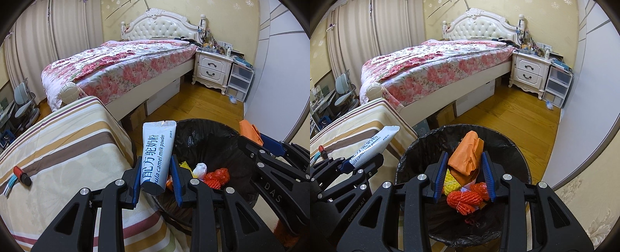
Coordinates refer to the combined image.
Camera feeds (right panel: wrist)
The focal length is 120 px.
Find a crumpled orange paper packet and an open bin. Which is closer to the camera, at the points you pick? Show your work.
Crumpled orange paper packet: pixel (467, 155), depth: about 10.9 cm
Open bin: pixel (418, 147), depth: about 26.1 cm
Comparison: 10.9 < 26.1
Answer: crumpled orange paper packet
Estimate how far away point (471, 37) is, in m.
1.696
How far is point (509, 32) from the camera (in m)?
1.394
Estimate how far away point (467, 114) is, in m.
1.218
